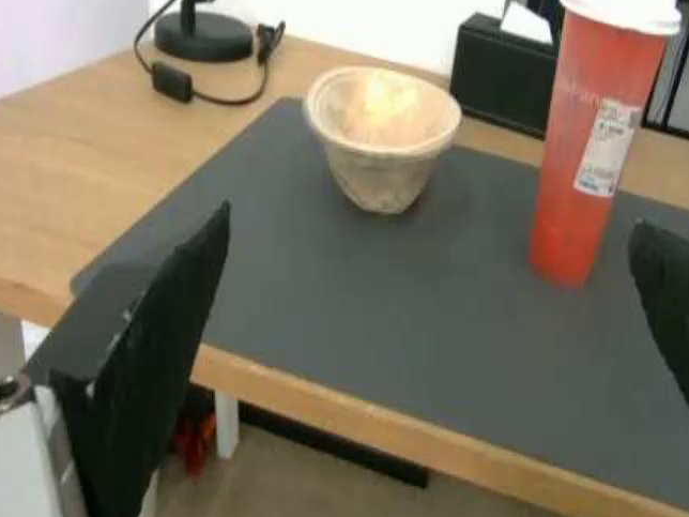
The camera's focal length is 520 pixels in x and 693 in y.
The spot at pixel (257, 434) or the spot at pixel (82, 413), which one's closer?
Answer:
spot at pixel (82, 413)
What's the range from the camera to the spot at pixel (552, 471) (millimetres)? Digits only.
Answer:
294
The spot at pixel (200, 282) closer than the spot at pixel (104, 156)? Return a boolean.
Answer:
True
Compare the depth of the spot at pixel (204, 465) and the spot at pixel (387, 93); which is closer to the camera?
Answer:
spot at pixel (387, 93)
